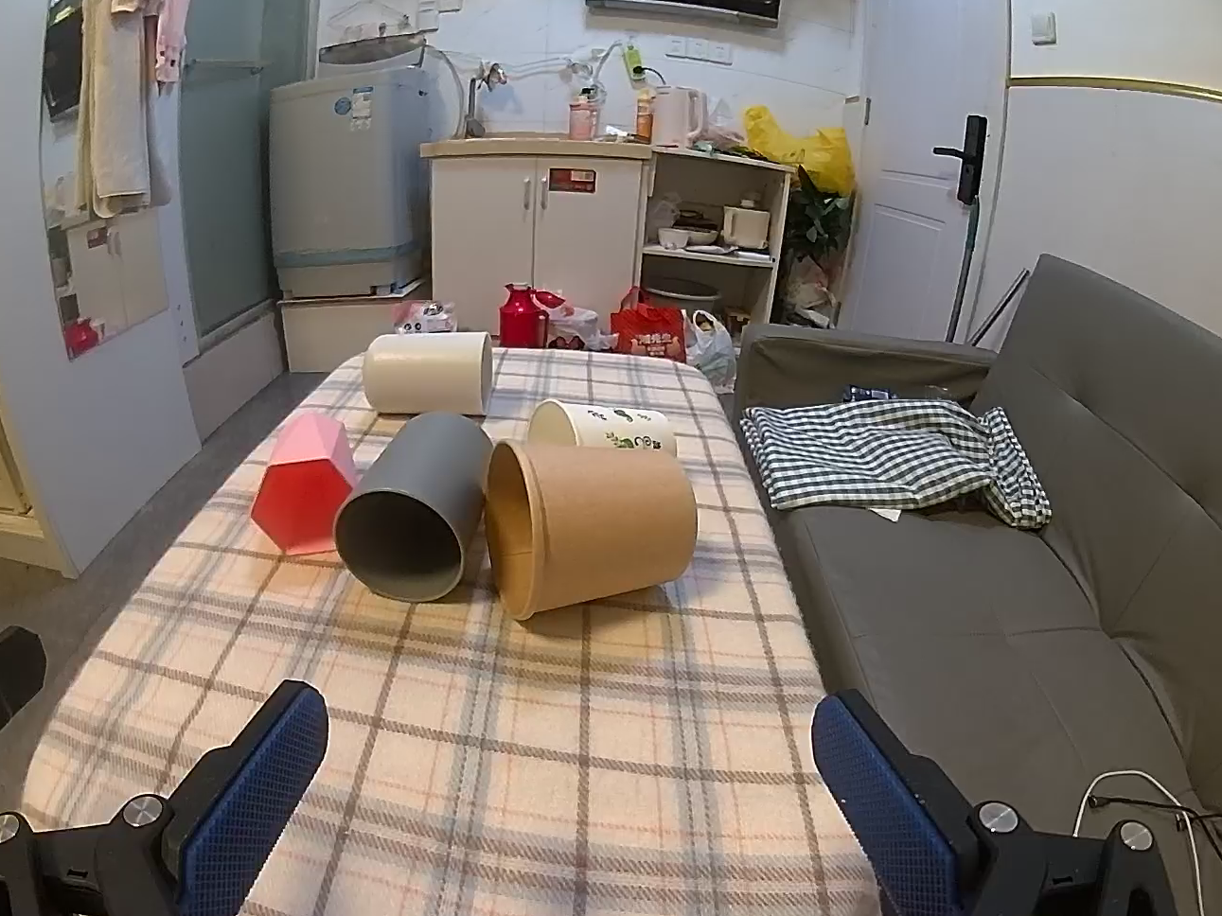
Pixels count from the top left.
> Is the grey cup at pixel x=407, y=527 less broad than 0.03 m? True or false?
False
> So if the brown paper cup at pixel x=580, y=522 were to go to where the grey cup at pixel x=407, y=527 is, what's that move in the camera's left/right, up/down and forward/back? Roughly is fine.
0.10 m left, then 0.00 m down, then 0.08 m forward
